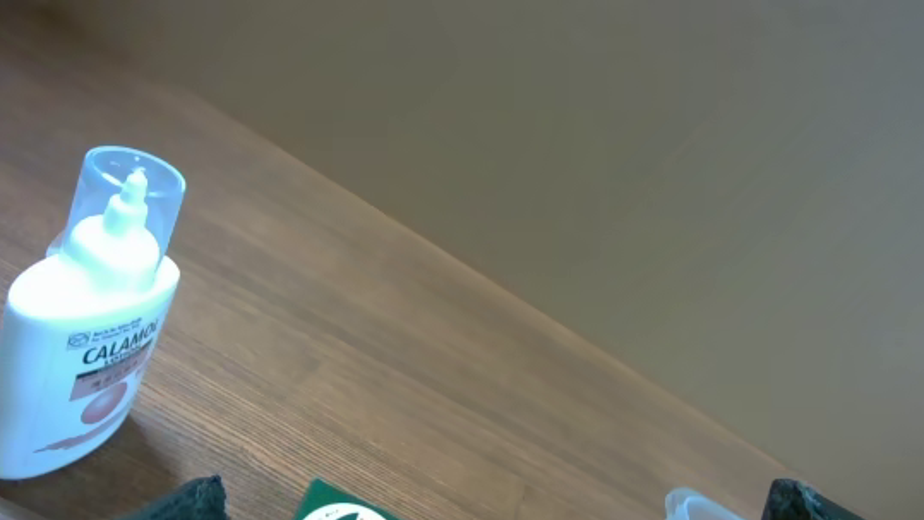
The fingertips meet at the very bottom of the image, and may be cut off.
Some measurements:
**How far is the white calamine bottle near x=88, y=302 from the end effector fingertips (inches)?**
6.6 inches

